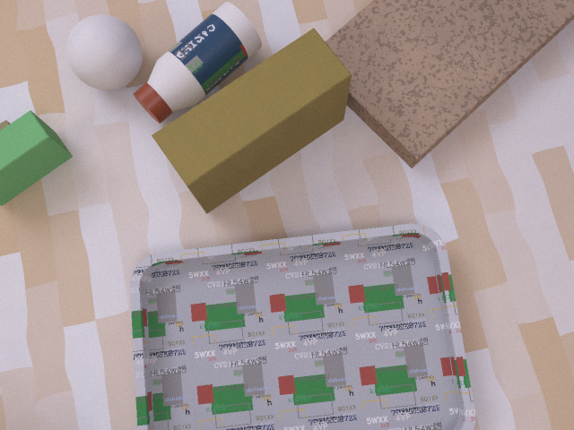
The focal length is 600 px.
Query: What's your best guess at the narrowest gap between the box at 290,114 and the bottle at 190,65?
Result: 30 mm.
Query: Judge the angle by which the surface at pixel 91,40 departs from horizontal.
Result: 10°.
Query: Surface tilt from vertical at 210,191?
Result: 0°.
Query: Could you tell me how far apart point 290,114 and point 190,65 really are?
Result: 101 mm.
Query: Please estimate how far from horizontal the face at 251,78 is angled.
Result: 0°.
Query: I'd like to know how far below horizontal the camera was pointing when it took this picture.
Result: 77°.
